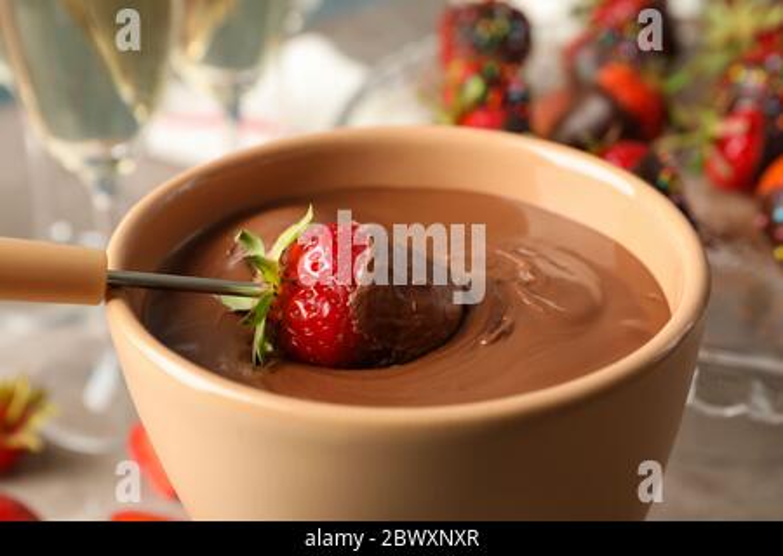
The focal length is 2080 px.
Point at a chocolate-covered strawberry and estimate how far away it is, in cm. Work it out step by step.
Location: (338, 303)
Edges: (223, 297), (451, 334)
Size in pixels = sqrt((451 - 223)^2 + (334 - 297)^2) = 231 px
Physical size: about 4.9 cm
Depth = focal length * physical size / size in pixels = 2080 * 4.9 / 231 = 44.1 cm
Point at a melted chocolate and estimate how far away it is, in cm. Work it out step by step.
Location: (491, 344)
Edges: (147, 313), (663, 297)
Size in pixels = sqrt((663 - 147)^2 + (313 - 297)^2) = 516 px
Physical size: about 11.1 cm
Depth = focal length * physical size / size in pixels = 2080 * 11.1 / 516 = 44.7 cm
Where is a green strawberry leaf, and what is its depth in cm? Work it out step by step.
Location: (267, 277)
Edges: (253, 364), (310, 205)
Size in pixels = sqrt((310 - 253)^2 + (364 - 205)^2) = 169 px
Physical size: about 3.6 cm
Depth = focal length * physical size / size in pixels = 2080 * 3.6 / 169 = 44.3 cm
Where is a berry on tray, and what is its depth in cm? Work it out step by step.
Location: (613, 110)
Edges: (550, 134), (660, 92)
Size in pixels = sqrt((660 - 550)^2 + (134 - 92)^2) = 118 px
Physical size: about 4.0 cm
Depth = focal length * physical size / size in pixels = 2080 * 4.0 / 118 = 70.5 cm
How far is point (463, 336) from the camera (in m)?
0.441
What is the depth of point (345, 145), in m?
0.494
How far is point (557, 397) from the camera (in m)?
0.401
